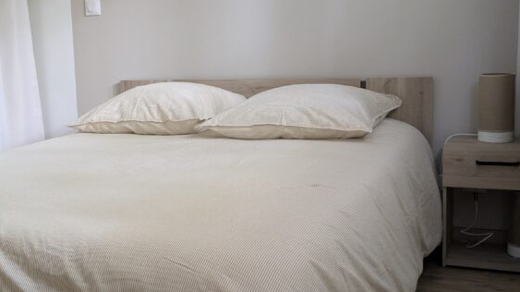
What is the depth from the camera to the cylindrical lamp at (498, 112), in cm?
258.3
